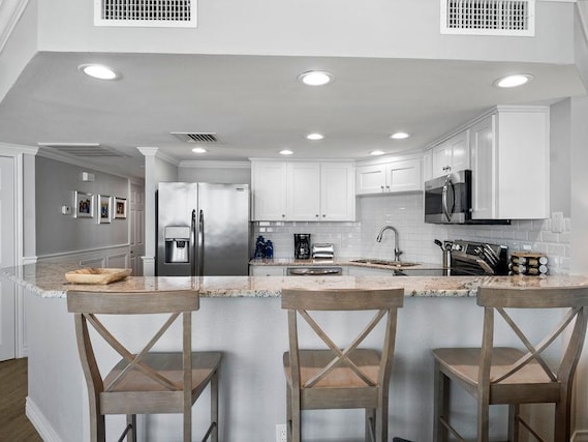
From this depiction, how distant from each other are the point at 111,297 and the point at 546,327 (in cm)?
217

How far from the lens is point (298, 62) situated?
168 cm

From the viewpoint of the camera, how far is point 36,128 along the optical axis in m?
3.06

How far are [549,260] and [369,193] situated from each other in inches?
87.8

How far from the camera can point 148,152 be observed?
12.6 ft

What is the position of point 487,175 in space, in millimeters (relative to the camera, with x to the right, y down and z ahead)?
(1332, -313, 2443)

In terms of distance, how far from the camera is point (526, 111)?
2301 mm

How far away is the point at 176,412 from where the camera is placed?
4.44 ft

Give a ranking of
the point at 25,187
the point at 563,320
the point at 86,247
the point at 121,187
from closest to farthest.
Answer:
the point at 563,320, the point at 25,187, the point at 86,247, the point at 121,187

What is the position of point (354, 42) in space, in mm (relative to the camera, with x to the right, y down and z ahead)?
(272, -790, 1600)

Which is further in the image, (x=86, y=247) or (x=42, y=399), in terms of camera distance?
(x=86, y=247)

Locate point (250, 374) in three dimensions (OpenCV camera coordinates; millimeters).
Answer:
(-223, 794, 1890)

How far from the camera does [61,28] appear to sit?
5.23 ft

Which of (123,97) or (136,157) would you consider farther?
(136,157)

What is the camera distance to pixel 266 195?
4.39 m

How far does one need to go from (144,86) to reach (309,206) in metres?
2.67

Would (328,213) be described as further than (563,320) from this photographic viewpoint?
Yes

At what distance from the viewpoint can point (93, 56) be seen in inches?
64.8

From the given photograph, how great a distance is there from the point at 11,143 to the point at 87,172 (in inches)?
47.7

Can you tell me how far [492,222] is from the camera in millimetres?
2817

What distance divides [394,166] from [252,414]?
3046mm

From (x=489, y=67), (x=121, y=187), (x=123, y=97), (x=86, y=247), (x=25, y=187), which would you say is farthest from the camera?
(x=121, y=187)

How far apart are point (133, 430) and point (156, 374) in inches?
19.9
